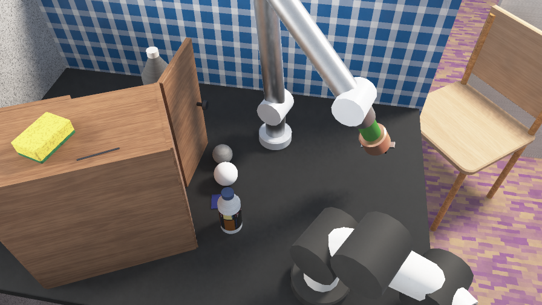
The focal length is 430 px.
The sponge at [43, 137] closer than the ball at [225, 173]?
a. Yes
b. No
a.
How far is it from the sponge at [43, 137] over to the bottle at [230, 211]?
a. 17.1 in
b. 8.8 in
a.
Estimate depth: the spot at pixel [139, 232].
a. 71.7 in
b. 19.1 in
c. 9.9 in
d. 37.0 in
d.
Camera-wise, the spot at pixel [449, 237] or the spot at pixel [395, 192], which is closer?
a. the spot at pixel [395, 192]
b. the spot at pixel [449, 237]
a.
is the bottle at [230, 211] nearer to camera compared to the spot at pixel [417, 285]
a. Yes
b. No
b.
